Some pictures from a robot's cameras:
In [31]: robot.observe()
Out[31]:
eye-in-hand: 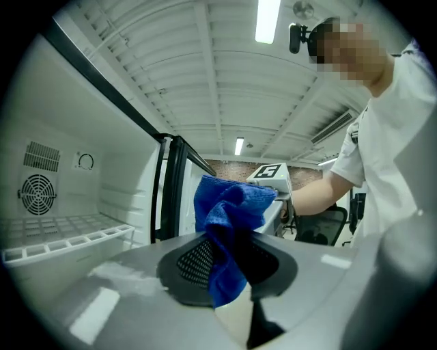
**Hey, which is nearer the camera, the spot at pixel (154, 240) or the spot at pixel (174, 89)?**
spot at pixel (154, 240)

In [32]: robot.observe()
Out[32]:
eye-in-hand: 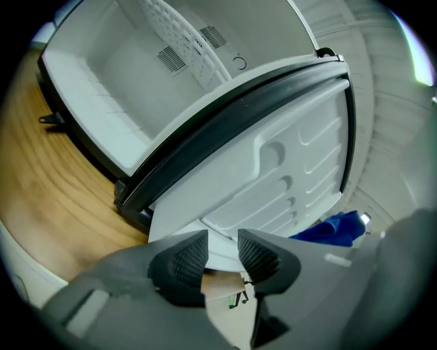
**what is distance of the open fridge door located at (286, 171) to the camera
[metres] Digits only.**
0.138

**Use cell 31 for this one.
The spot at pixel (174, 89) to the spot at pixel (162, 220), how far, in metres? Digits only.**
2.347

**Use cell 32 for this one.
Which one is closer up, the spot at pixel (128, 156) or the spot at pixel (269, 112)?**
spot at pixel (269, 112)

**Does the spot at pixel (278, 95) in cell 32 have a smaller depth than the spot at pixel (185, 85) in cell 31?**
Yes

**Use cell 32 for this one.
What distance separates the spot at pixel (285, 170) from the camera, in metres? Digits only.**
0.138

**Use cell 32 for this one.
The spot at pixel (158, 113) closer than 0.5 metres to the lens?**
Yes

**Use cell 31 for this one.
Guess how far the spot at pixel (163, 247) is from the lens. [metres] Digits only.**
0.063

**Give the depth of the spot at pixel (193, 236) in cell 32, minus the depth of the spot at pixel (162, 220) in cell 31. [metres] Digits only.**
-0.106

